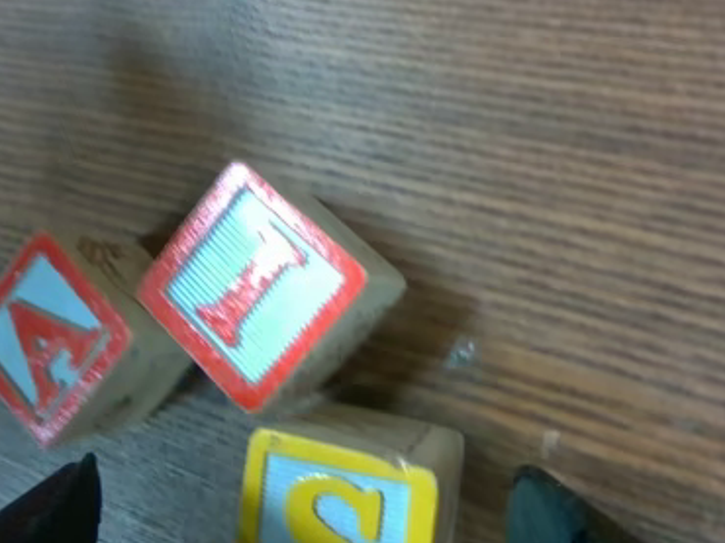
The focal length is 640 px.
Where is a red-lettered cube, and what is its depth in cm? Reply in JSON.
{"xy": [71, 351], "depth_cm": 11.2}
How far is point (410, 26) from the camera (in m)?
0.12
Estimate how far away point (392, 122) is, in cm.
12.4
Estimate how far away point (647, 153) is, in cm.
10.8
